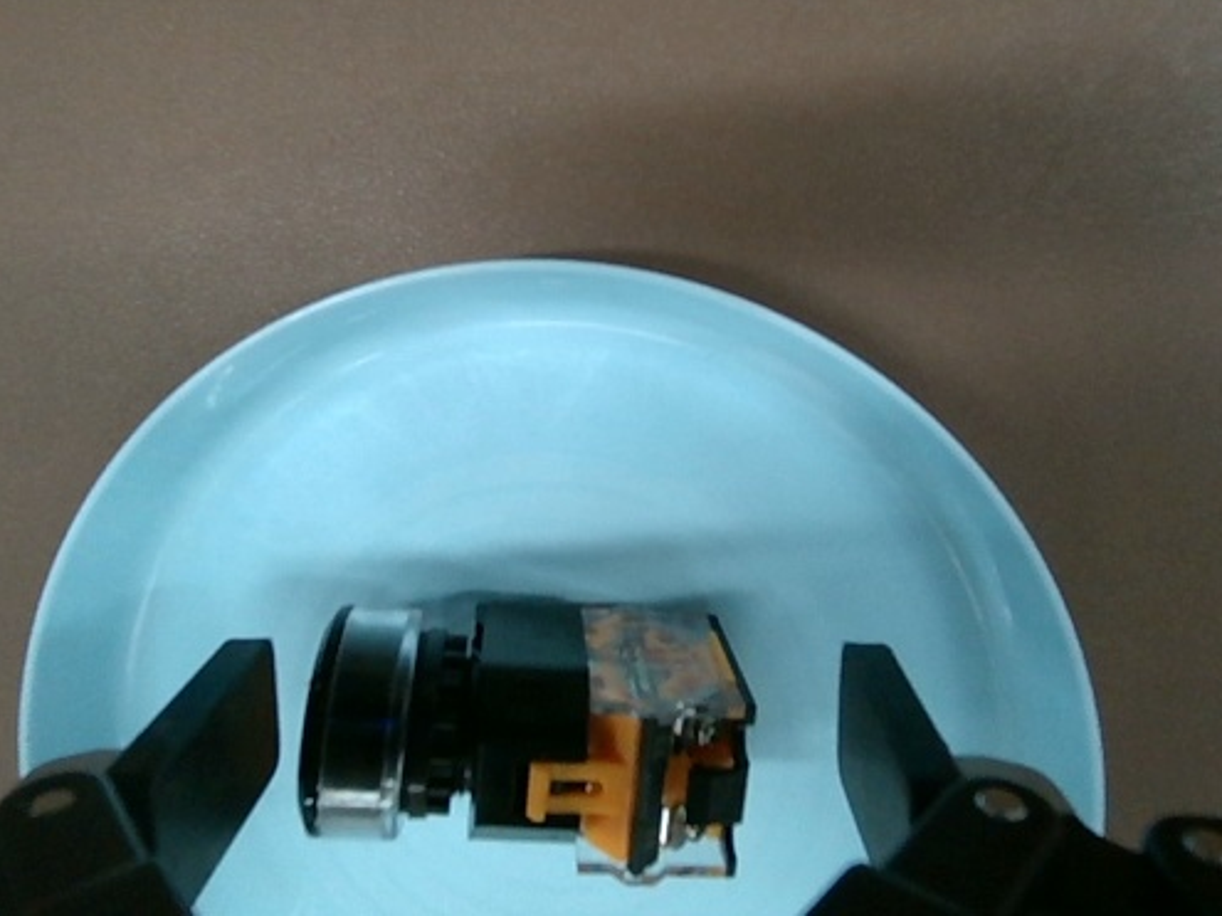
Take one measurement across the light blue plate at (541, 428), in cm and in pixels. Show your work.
Actual size ≈ 16.9 cm
Edges: (48, 588), (1055, 588)
Size in pixels = 1055 - 48 = 1007 px
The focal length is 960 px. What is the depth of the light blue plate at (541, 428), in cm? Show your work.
Depth = focal length * actual size / size in pixels = 960 * 16.9 / 1007 = 16.1 cm
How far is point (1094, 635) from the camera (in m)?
0.170
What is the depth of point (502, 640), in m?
0.153
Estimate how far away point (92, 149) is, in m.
0.171
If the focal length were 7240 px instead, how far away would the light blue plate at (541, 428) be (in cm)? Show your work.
Depth = focal length * actual size / size in pixels = 7240 * 16.9 / 1007 = 121.5 cm
